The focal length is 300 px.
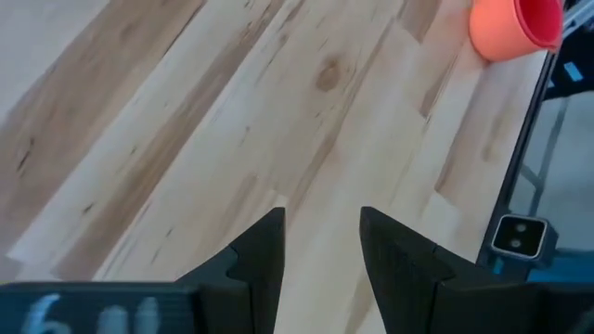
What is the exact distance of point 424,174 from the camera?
303 mm

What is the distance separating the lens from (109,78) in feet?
0.63

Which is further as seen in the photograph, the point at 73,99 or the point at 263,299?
the point at 73,99

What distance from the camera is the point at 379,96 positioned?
0.28 meters

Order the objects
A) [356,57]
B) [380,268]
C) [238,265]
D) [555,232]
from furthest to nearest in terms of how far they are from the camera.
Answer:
[555,232]
[356,57]
[380,268]
[238,265]

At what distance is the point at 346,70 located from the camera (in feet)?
0.88

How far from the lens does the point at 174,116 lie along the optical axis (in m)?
0.21

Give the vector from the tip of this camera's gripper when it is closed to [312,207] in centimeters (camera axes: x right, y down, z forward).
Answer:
(0.1, 1.2, 13.8)

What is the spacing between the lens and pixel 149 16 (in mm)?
202

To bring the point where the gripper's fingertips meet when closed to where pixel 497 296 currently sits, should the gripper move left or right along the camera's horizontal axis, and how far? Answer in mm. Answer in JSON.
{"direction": "right", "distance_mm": 19}

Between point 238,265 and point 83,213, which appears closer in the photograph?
point 238,265

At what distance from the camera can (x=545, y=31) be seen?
0.32 metres

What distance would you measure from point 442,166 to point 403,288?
274 mm

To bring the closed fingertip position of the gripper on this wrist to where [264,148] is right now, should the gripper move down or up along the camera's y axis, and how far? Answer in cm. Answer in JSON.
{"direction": "up", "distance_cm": 3.5}

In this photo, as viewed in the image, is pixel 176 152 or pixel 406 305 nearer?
pixel 406 305

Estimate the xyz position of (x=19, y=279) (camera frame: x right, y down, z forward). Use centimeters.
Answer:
(-15.7, 6.2, 16.8)

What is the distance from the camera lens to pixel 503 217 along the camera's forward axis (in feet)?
1.08

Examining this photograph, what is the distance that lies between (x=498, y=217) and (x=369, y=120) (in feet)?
0.66

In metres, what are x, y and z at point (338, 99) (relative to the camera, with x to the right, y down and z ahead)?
(0.034, -0.061, 0.263)

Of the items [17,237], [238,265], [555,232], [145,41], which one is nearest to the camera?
[238,265]

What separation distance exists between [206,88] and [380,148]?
0.530 ft

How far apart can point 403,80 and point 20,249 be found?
0.32m

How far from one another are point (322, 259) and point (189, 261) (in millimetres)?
105

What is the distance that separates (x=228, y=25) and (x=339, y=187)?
0.16 m

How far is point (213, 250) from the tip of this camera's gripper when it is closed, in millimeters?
132

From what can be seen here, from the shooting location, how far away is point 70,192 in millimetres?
179

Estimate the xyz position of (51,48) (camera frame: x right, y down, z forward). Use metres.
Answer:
(-0.149, -0.073, 0.179)
